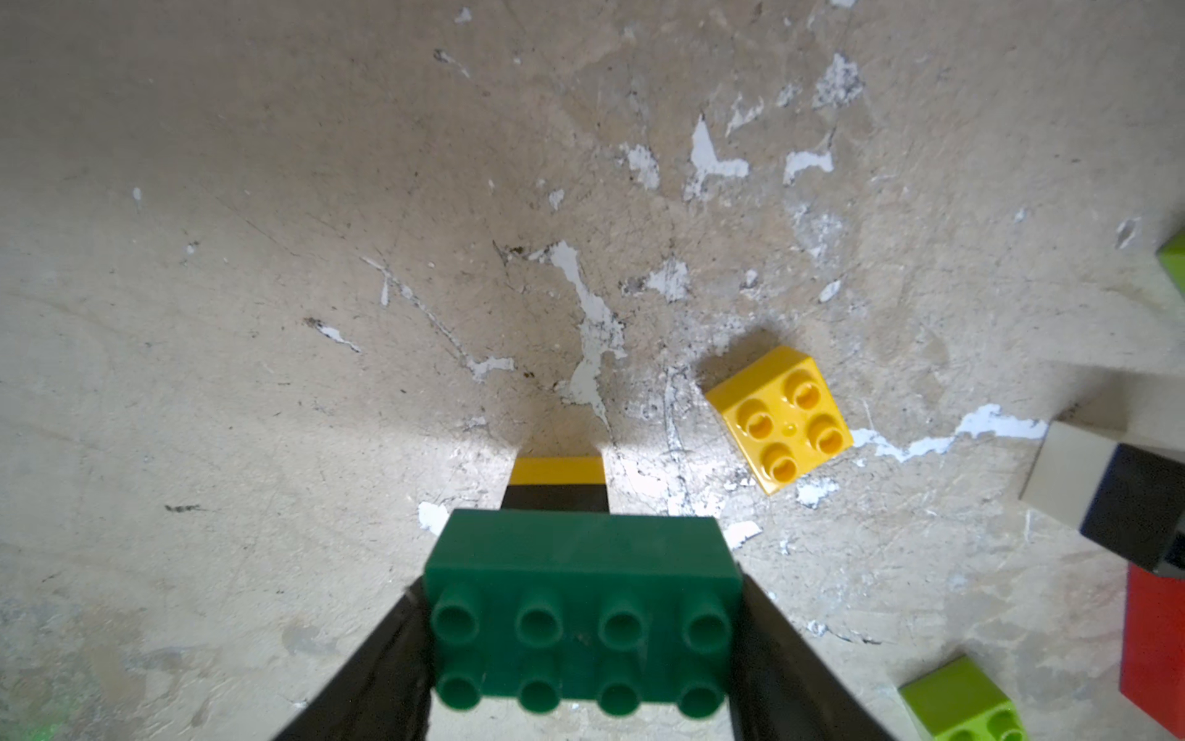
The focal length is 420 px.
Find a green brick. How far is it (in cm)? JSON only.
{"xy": [586, 606], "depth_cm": 8.0}
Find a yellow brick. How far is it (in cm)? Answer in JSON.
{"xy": [775, 405], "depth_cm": 12.8}
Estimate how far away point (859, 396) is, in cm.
14.9
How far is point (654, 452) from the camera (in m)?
0.152
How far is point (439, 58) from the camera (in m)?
0.124
